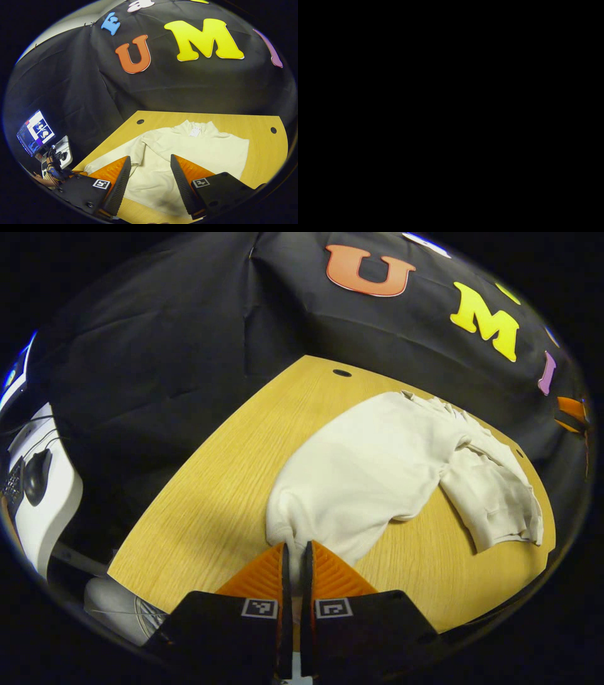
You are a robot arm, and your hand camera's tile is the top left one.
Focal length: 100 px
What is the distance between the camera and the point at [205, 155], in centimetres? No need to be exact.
30 centimetres
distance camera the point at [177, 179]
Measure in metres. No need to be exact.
0.09 metres
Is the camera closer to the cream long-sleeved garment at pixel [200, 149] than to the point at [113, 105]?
yes
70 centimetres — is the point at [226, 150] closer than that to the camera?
yes
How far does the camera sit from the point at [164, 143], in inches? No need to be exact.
17 inches
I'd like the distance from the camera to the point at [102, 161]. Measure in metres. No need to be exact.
0.41 metres
